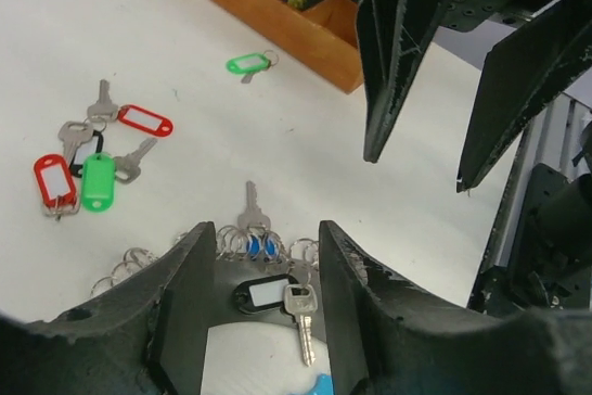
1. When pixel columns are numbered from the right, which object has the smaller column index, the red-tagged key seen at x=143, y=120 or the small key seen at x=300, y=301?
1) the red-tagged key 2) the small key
2
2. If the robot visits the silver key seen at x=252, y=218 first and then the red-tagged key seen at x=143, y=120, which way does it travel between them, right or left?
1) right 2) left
2
